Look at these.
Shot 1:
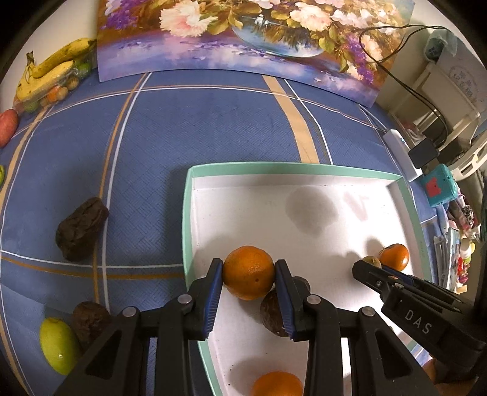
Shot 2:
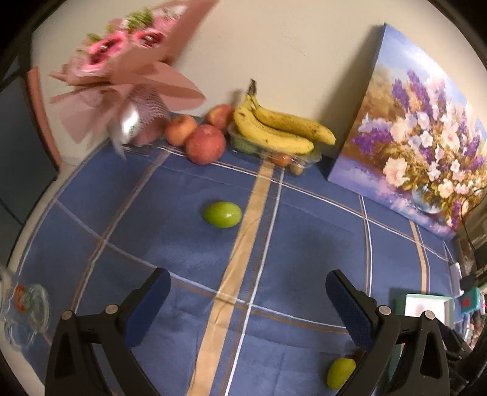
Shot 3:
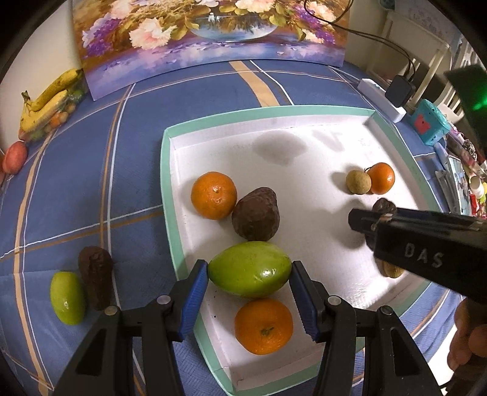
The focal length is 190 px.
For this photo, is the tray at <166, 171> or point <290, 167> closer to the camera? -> Should be the tray at <166, 171>.
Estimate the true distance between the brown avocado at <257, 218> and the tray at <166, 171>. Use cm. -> It's about 8.2 cm.
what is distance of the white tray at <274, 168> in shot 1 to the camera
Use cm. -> Roughly 15.1 cm from the viewpoint.
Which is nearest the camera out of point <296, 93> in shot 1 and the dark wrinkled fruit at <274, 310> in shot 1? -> The dark wrinkled fruit at <274, 310> in shot 1 sits closer.
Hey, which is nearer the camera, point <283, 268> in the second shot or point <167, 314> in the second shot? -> Point <167, 314> in the second shot is nearer.
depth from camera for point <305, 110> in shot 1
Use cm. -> It's 23.1 cm away.
